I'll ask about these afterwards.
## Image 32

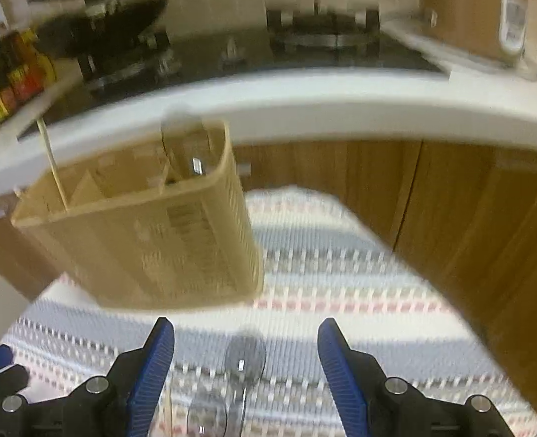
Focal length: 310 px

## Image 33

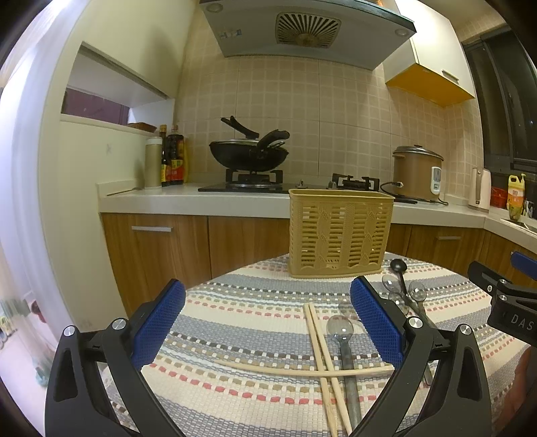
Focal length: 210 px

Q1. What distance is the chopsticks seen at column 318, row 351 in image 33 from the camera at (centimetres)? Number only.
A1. 19.1

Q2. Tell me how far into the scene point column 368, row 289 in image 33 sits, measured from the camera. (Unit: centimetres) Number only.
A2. 9.0

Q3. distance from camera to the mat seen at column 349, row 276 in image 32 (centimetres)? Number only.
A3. 27.7

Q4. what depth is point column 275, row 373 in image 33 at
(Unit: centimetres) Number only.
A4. 16.6

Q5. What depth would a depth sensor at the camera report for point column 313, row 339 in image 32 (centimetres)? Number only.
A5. 24.2

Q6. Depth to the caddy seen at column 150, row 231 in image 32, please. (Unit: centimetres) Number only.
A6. 19.6

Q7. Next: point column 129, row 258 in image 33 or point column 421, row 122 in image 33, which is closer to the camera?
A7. point column 129, row 258 in image 33

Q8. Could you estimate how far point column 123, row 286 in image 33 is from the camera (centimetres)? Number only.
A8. 59.9

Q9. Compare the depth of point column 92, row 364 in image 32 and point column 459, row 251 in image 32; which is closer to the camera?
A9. point column 92, row 364 in image 32

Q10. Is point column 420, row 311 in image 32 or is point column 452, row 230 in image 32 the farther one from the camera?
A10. point column 452, row 230 in image 32

